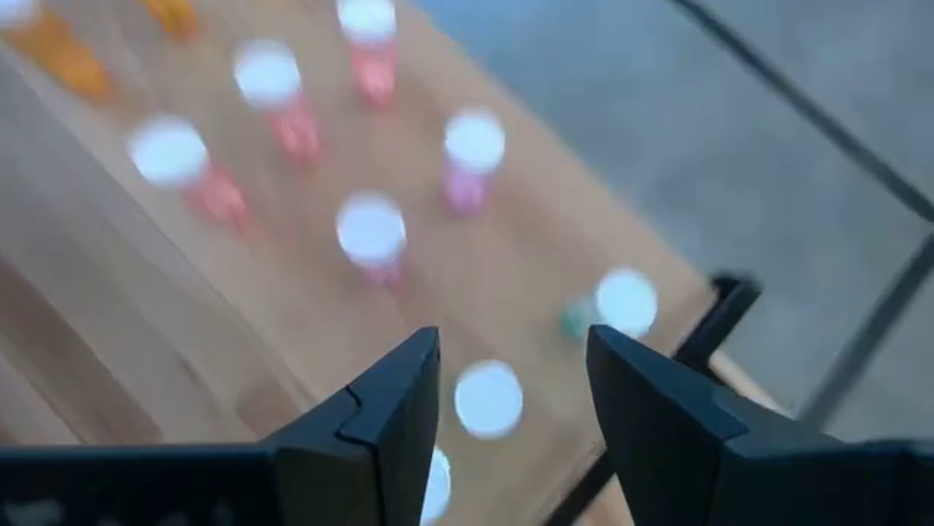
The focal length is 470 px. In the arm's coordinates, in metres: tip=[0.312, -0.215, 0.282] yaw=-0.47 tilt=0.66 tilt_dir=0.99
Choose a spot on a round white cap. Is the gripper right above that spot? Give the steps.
Round white cap: pixel (488, 392)
Going straight down, the gripper lands at: (486, 371)
Offset right in the picture ≈ 0.001 m
Offset up in the picture ≈ -0.008 m
Picture right, in the arm's axes = (cos(yaw), sin(yaw)) = (cos(-0.47), sin(-0.47)) = (0.892, -0.453)
Picture up, in the arm's axes = (-sin(yaw), cos(yaw)) = (0.453, 0.892)
Move = offset right × picture right + offset up × picture up = 0.001 × (0.892, -0.453) + (-0.008) × (0.453, 0.892) = (-0.003, -0.008) m
Goal = tip + move = (0.312, -0.215) + (-0.003, -0.008) = (0.309, -0.223) m
Distance to move = √((-0.003)² + (-0.008)²) = 0.009 m
Lined up (within 0.02 m)? 0.009 < 0.02, so yes
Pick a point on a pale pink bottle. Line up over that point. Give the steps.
Pale pink bottle: pixel (267, 73)
Going straight down, the gripper lands at: (486, 371)
Offset right in the picture ≈ -0.097 m
Offset up in the picture ≈ 0.125 m
Picture right, in the arm's axes = (cos(yaw), sin(yaw)) = (cos(-0.47), sin(-0.47)) = (0.892, -0.453)
Picture up, in the arm's axes = (-sin(yaw), cos(yaw)) = (0.453, 0.892)
Move = offset right × picture right + offset up × picture up = -0.097 × (0.892, -0.453) + 0.125 × (0.453, 0.892) = (-0.030, 0.155) m
Goal = tip + move = (0.312, -0.215) + (-0.030, 0.155) = (0.282, -0.060) m
Distance to move = √((-0.030)² + 0.155²) = 0.158 m
Lined up before the move (within 0.02 m)? 0.158 ≥ 0.02, so no
